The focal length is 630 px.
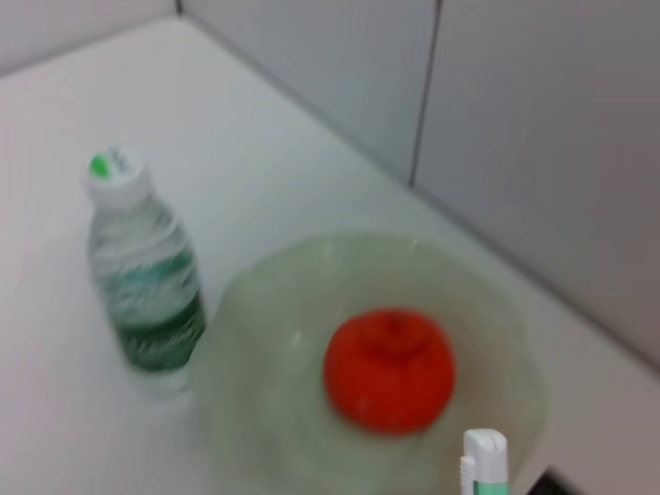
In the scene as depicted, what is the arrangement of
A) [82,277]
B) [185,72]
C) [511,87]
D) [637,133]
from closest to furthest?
[637,133] → [511,87] → [82,277] → [185,72]

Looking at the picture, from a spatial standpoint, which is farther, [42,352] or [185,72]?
[185,72]

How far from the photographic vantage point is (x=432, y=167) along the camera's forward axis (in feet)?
1.79

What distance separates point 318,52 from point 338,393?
33.6cm

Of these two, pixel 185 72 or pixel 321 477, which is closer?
pixel 321 477

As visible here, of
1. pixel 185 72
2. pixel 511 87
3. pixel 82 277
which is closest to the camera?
pixel 511 87

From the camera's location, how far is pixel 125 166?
33.0cm

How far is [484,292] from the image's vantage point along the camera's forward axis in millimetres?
439

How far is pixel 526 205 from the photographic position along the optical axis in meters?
0.48

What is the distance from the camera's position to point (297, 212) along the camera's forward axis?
56.6 cm

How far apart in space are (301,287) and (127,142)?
0.28 meters

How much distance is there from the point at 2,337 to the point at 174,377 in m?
0.15

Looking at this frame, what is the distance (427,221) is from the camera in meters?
0.56

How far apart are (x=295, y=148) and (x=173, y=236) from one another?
0.28m

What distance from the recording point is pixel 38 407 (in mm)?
437

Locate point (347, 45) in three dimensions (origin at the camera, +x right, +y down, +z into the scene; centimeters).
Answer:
(1.6, -17.7, 55.9)

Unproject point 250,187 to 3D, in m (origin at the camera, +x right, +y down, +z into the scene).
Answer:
(-0.074, -0.056, 0.588)

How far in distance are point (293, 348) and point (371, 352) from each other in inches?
3.17

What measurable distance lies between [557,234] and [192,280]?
0.27 metres

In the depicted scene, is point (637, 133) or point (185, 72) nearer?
point (637, 133)

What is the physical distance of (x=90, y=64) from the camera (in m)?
0.72

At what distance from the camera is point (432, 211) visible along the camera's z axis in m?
0.57

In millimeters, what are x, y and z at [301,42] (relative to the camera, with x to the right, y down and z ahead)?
(-27, -197, 613)
